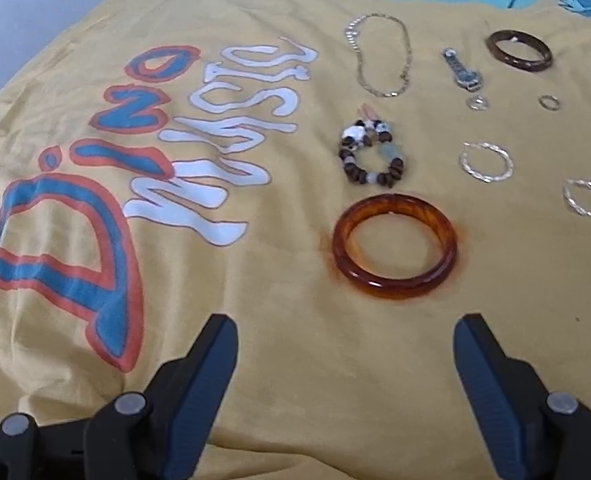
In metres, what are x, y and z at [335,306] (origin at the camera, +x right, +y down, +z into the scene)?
(0.022, 0.037, 0.229)

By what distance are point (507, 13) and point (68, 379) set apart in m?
0.58

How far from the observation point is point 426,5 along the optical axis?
1.487 feet

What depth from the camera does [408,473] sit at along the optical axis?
0.17 meters

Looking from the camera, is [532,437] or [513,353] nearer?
[532,437]

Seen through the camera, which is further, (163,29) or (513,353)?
(163,29)

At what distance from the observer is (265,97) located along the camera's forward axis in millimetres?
371

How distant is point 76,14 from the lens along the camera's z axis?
1418 mm

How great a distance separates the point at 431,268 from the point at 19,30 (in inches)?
64.58

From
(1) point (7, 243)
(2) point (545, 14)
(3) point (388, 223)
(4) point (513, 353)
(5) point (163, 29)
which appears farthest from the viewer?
(5) point (163, 29)

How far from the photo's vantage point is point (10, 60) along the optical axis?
1.16 meters

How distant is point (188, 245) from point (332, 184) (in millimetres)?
106

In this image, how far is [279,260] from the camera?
0.831 feet

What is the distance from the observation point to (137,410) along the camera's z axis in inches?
2.99

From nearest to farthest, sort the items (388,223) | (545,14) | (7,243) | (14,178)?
(388,223) < (7,243) < (14,178) < (545,14)

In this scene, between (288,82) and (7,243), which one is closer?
(7,243)

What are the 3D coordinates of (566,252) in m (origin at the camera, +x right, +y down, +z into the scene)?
(0.168, 0.010, 0.223)

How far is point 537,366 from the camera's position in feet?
0.60

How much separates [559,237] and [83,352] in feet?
1.02

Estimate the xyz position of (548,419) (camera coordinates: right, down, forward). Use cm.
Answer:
(4.8, 3.6, 6.6)

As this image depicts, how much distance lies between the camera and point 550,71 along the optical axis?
34.4cm

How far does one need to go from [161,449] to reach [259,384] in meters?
0.14

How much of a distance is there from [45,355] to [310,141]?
0.814 feet
